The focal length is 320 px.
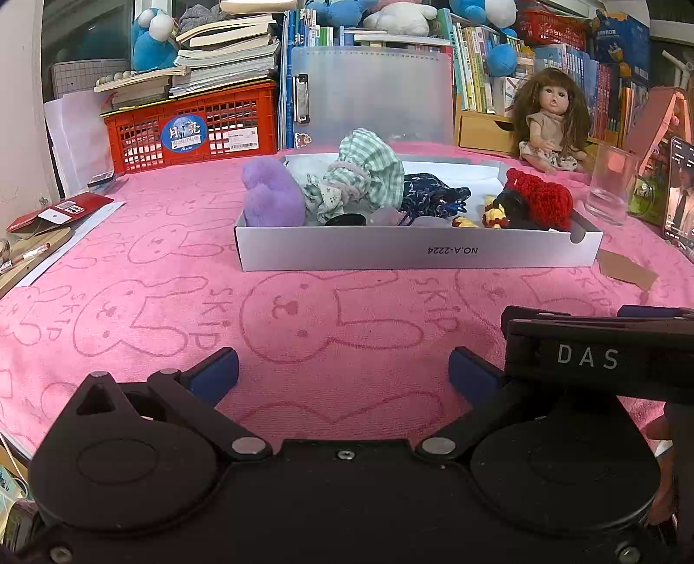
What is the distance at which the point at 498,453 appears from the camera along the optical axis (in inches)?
2.10

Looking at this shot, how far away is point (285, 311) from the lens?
19.2 centimetres

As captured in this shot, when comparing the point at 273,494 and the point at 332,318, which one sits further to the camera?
the point at 332,318

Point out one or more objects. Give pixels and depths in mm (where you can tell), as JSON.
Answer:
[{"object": "pink bunny-print cloth", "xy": [130, 243], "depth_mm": 273}, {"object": "shallow white box", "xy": [417, 254], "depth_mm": 220}, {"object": "purple plush", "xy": [271, 193], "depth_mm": 223}, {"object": "clear folder", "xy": [373, 96]}, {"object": "dark blue pouch", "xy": [430, 195], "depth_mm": 272}, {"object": "green checked pouch", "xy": [369, 172], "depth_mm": 273}]

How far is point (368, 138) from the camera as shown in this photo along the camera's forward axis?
0.870ft

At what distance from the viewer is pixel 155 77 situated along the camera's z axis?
17.77 inches

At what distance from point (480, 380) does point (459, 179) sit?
1.162ft

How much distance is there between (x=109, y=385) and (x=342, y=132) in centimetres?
60.5

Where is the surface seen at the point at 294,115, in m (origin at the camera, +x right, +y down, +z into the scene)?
(-0.095, -0.294, 0.544)

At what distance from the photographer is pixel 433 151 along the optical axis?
55.9cm

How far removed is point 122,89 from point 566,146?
37.16 inches

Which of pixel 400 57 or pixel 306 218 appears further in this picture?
pixel 400 57

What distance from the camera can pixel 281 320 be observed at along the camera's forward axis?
18.5cm

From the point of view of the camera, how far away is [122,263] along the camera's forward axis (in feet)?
0.791

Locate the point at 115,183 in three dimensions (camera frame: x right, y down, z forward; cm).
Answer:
(-44.4, -17.4, 48.9)

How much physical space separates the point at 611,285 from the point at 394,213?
20.9 centimetres

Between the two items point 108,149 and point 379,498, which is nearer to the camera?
point 379,498

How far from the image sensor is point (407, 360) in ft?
0.525
